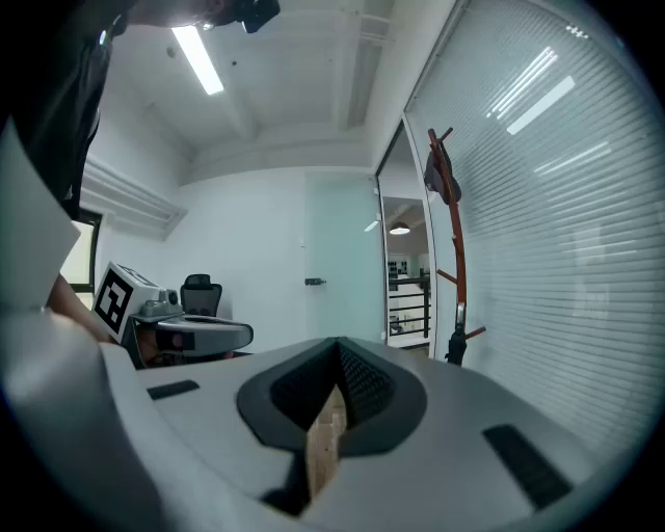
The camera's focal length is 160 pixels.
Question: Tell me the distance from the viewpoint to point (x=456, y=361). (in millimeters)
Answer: Somewhere near 406mm.

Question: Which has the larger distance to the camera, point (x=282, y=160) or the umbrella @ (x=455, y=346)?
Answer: Point (x=282, y=160) is further away.

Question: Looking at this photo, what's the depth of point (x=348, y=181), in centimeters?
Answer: 178.3cm, roughly.

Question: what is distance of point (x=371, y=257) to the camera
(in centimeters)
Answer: Estimated at 172.5cm.

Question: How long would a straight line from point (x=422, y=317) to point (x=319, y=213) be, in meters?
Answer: They're about 2.034m apart.

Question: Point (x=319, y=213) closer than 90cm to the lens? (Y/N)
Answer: N

